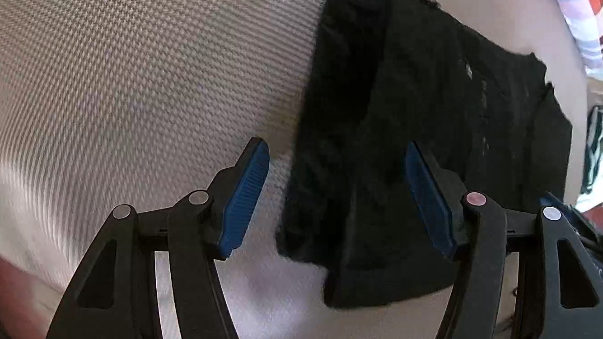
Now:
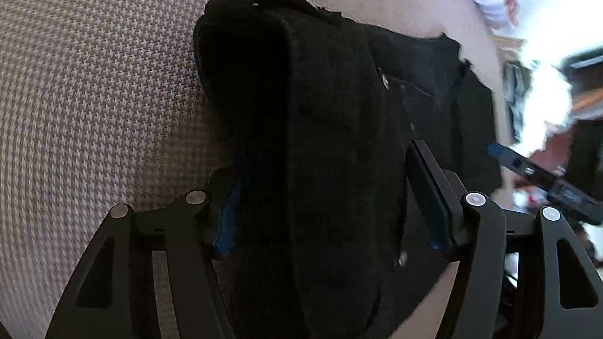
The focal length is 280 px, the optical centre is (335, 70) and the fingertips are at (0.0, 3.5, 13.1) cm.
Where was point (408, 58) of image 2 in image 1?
[494, 62]
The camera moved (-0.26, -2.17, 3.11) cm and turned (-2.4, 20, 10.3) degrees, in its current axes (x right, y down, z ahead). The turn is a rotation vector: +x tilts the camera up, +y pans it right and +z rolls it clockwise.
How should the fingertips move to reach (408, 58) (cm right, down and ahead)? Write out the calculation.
Match in image 1: (494, 62)
Lens distortion: too large to triangulate
Estimated depth: about 24.8 cm
Right of the camera: about 6.6 cm
Down from the camera: about -1.2 cm
Offset = (right, down, depth) - fingertips = (6.6, -1.2, 24.8) - (0.0, 3.5, 13.1) = (6.6, -4.7, 11.7) cm
Between the fingers? no
